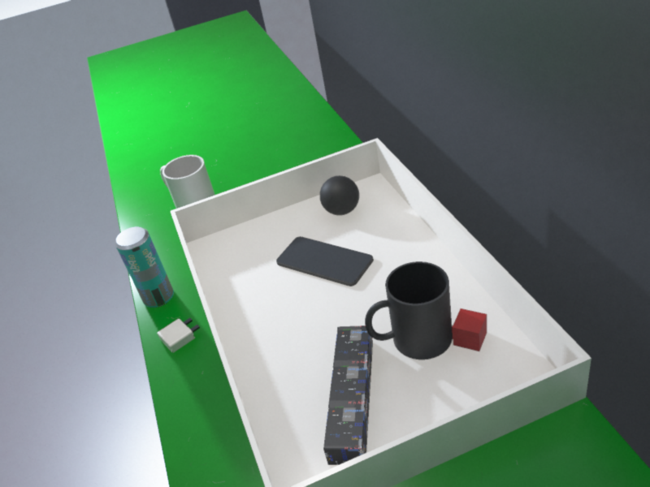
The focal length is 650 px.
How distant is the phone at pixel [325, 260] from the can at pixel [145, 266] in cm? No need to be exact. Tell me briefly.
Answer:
~29 cm
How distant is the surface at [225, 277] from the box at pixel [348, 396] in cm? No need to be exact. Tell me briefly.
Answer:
~36 cm
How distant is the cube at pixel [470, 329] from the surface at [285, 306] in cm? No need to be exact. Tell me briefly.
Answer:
~29 cm
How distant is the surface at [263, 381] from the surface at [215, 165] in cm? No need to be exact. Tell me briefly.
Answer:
~61 cm
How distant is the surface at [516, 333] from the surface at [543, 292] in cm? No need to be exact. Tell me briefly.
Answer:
~43 cm
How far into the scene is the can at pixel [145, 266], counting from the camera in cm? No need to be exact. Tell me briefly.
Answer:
Approximately 101 cm.
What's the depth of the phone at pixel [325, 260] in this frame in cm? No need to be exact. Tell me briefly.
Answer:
Estimated at 107 cm.
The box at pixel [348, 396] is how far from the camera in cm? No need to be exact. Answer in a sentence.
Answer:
I'd estimate 82 cm.
